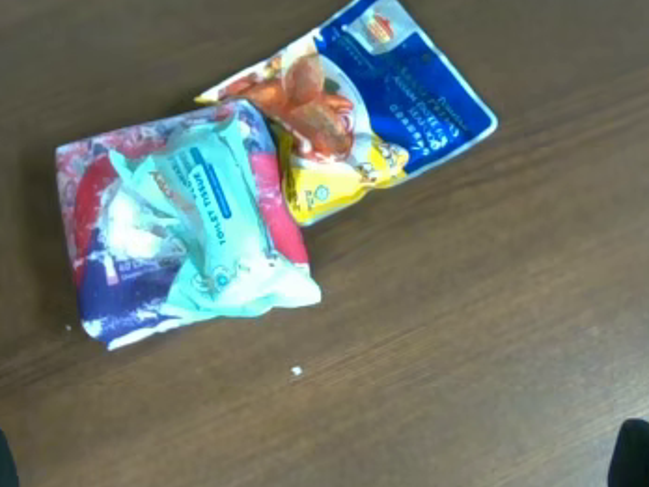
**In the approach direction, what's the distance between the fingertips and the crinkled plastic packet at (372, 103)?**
13.6 inches

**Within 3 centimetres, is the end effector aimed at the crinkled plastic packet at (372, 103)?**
no

